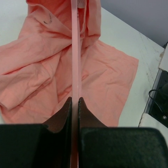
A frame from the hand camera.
> Find the depth of the surface at 1,101. Answer in centimeters. Use a full sentence.
The scene depth at the surface at 1,101 is 23.4 cm.
> From this vantage point, how far off is the surface at 148,50 in centimeters? Use a full sentence.
The surface at 148,50 has a depth from the camera of 51.9 cm.
> Can you tell how far the surface at 84,114 is from the camera in centimeters? Use a full sentence.
The camera is separated from the surface at 84,114 by 10.4 cm.
> How far is the surface at 91,115 from me, looking through this camera in centimeters? Use a full sentence.
The depth of the surface at 91,115 is 10.0 cm.
> does the surface at 164,56 sit further than 30 cm away from the lens
yes
> what depth is the surface at 134,134 at
Answer in centimeters. Use a full sentence.
The range from the camera to the surface at 134,134 is 3.4 cm.
